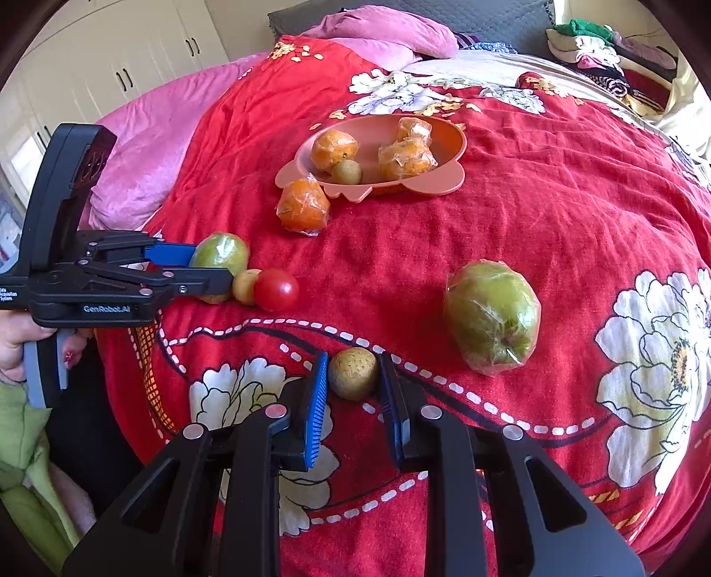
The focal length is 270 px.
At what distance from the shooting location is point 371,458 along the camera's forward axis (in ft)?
0.316

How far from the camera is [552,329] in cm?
10.2

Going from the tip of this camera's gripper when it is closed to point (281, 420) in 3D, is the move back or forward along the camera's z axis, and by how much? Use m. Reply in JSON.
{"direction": "back", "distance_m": 0.056}

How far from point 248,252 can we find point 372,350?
125 millimetres

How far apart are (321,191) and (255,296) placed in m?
0.088

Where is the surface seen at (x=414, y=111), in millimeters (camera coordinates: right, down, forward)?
(75, -220, 271)

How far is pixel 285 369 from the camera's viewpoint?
0.430 ft

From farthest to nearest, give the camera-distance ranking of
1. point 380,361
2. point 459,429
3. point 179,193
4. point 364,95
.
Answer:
point 364,95, point 179,193, point 380,361, point 459,429

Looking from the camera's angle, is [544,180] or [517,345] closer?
[517,345]

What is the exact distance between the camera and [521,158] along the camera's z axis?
0.182m

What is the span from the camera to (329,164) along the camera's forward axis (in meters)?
0.219

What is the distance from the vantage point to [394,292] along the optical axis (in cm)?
14.3

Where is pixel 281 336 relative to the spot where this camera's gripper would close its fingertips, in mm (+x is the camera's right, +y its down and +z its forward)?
(-40, -12, 16)

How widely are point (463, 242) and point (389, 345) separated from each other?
0.236ft

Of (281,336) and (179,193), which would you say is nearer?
(281,336)

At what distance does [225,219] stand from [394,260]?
0.547 ft

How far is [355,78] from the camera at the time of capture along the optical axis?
0.411 metres

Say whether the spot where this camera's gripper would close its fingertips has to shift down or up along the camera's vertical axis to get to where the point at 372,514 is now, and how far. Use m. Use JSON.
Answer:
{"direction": "down", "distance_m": 0.052}

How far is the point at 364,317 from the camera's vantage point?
140mm

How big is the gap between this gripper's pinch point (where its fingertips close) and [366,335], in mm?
17

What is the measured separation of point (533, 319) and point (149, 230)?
1.331ft

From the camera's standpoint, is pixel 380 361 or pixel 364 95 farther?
pixel 364 95

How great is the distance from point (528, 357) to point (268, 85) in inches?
19.13

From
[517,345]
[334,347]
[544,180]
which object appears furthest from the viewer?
[544,180]

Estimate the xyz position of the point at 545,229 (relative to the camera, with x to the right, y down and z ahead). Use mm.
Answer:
(113, -37, 127)

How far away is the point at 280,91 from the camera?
349 mm

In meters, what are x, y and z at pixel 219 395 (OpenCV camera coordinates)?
(-0.073, 0.057, 0.131)
